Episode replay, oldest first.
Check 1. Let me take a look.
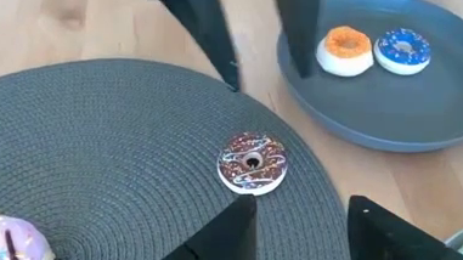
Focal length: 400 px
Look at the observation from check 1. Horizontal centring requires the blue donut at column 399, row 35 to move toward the left.
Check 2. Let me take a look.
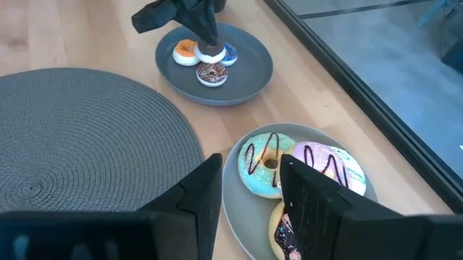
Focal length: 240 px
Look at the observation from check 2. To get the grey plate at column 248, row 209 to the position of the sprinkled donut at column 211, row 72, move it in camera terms 5.1 cm to the left, 18.2 cm up and 9.5 cm forward.
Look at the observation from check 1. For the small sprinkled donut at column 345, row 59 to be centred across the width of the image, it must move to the left.
